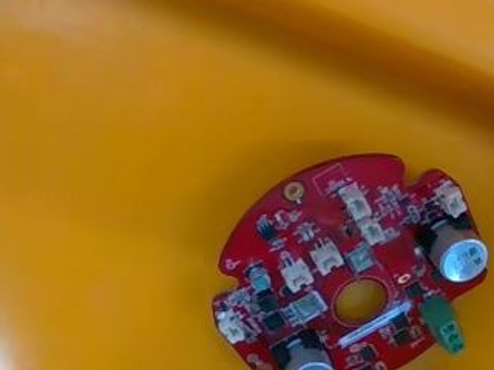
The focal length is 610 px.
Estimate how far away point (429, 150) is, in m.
0.198
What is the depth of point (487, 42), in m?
0.123
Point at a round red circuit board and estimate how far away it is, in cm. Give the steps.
Position in the image: (351, 272)
Opposite edges: (213, 314), (476, 230)
Span in the image = sqrt((476 - 213)**2 + (314 - 230)**2) = 276 px
True span ~ 8.9 cm
Distance = focal length * true span / span in the image = 610 * 8.9 / 276 = 19.7 cm
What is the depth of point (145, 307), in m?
0.213
